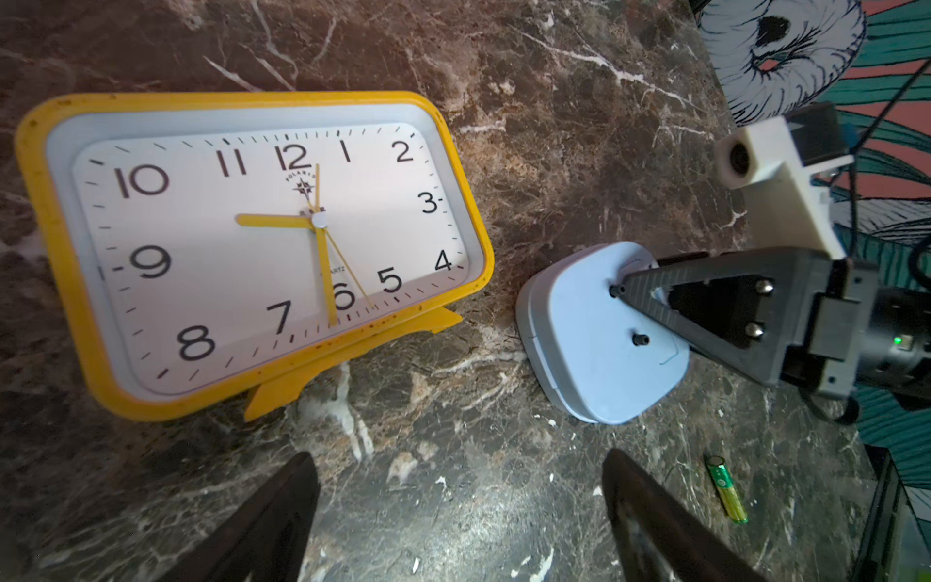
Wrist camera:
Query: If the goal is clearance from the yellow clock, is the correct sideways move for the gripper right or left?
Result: right
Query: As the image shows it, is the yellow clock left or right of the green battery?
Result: left
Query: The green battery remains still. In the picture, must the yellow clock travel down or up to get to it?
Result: down
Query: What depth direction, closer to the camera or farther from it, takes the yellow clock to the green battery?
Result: farther
